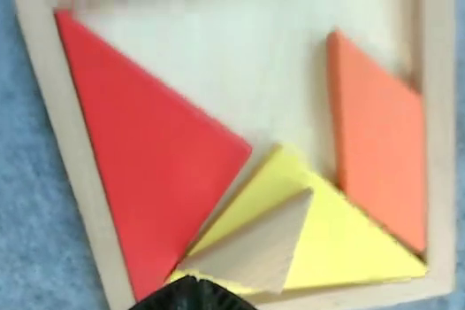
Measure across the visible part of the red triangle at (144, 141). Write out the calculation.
Physical size: about 3.9 cm
Endpoints: (95, 156), (217, 121)
Size in the image = sqrt((217 - 95)^2 + (156 - 121)^2) = 127 px
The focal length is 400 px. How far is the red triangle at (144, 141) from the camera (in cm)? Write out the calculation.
Distance from the camera = focal length * physical size / size in the image = 400 * 3.9 / 127 = 12.3 cm
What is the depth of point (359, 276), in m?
0.14
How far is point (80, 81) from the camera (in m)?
0.12
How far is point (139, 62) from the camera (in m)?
0.12
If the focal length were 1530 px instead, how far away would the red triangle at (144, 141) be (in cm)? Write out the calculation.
Distance from the camera = focal length * physical size / size in the image = 1530 * 3.9 / 127 = 47.0 cm
